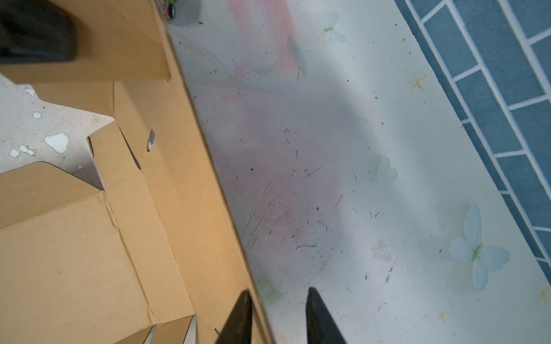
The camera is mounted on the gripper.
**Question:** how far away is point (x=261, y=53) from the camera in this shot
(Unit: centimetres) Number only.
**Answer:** 27.2

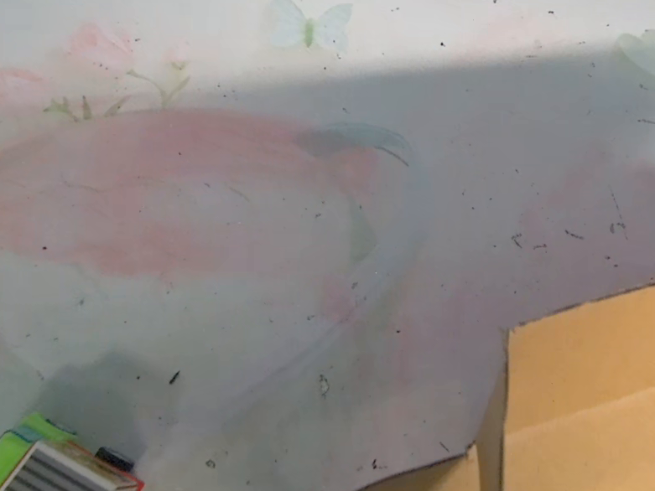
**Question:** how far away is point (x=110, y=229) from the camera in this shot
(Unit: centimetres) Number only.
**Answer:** 27.5

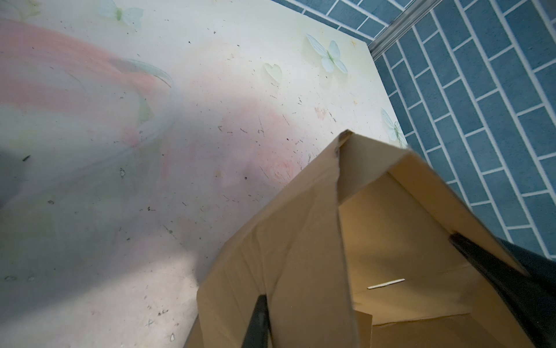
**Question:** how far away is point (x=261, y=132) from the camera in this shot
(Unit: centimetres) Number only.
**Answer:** 26.7

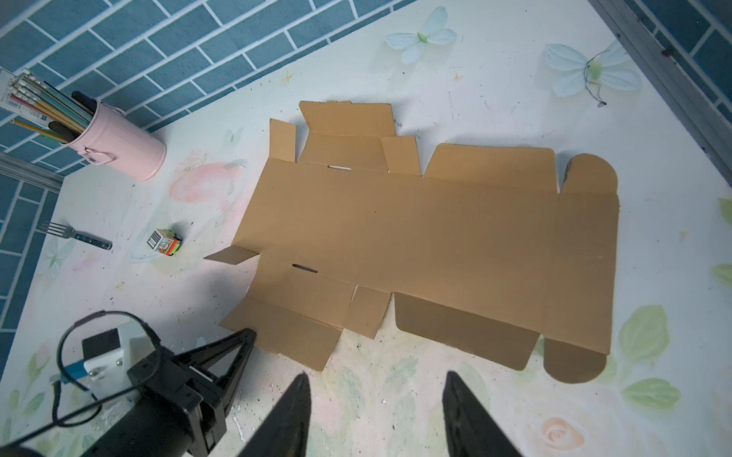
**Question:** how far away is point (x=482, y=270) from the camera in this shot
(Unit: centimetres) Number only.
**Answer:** 28.5

